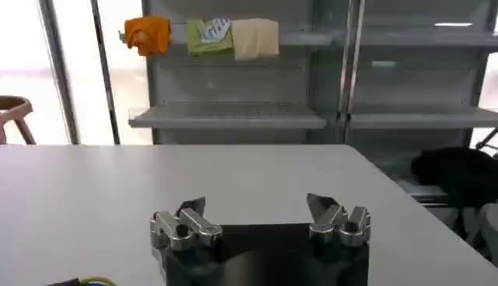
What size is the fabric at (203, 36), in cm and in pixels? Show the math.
Physical span ≈ 18.1 cm
Edge pixels: (188, 37), (231, 36)
Span in the image = sqrt((231 - 188)^2 + (37 - 36)^2) = 43 px
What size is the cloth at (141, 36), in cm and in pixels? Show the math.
Physical span ≈ 18.5 cm
Edge pixels: (125, 36), (170, 36)
Span in the image = 170 - 125 = 45 px
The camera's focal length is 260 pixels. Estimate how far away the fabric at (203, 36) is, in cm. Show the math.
Distance from the camera = focal length * physical span / span in the image = 260 * 18.1 / 43 = 109.4 cm
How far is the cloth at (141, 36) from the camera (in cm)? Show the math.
Distance from the camera = focal length * physical span / span in the image = 260 * 18.5 / 45 = 106.9 cm
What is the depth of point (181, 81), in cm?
148.2
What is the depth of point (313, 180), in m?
0.476
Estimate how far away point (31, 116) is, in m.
1.831
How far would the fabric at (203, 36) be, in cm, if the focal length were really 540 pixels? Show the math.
Distance from the camera = focal length * physical span / span in the image = 540 * 18.1 / 43 = 227.3 cm
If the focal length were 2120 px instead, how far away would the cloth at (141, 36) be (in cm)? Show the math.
Distance from the camera = focal length * physical span / span in the image = 2120 * 18.5 / 45 = 871.6 cm
